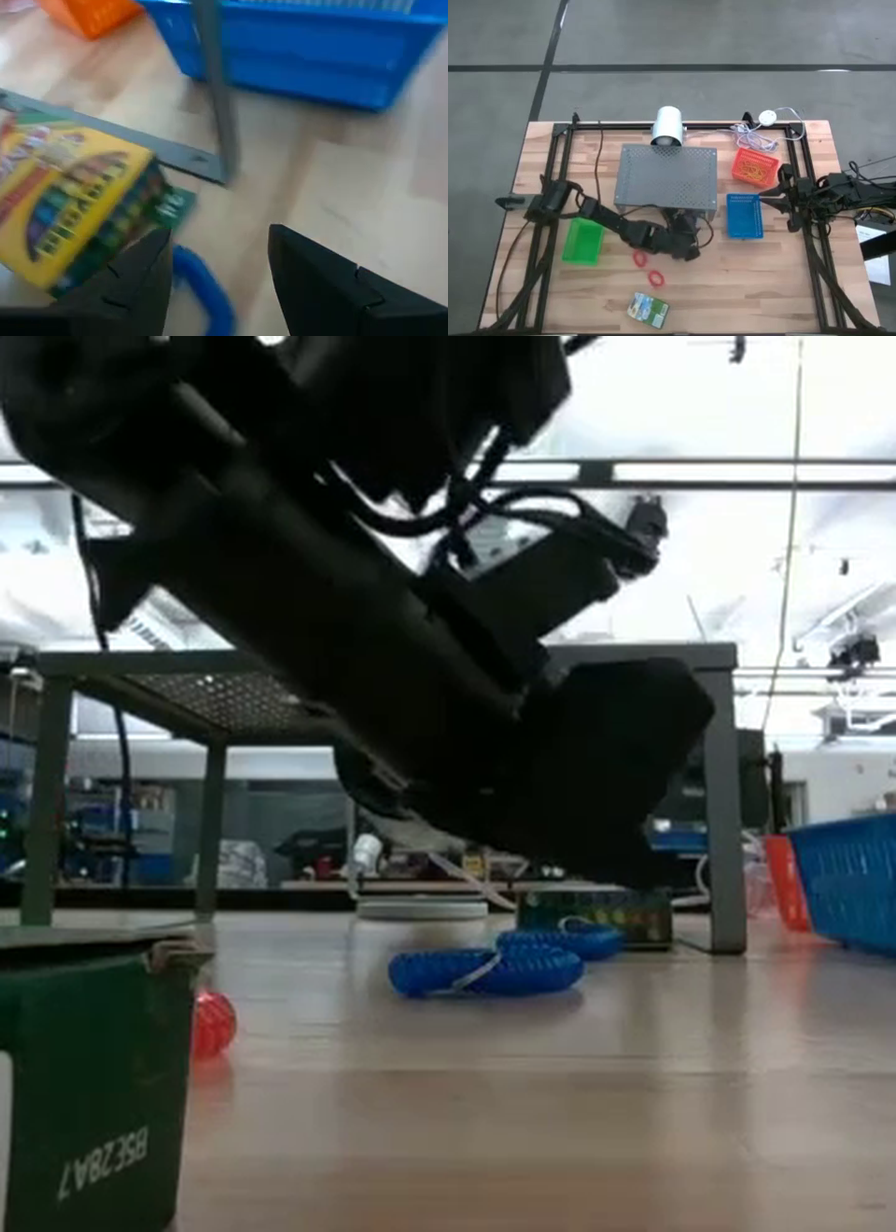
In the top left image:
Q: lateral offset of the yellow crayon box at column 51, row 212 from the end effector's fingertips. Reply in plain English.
Roughly 7.0 centimetres left for the yellow crayon box at column 51, row 212.

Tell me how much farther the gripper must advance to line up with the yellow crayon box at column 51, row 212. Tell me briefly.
2.9 centimetres ahead.

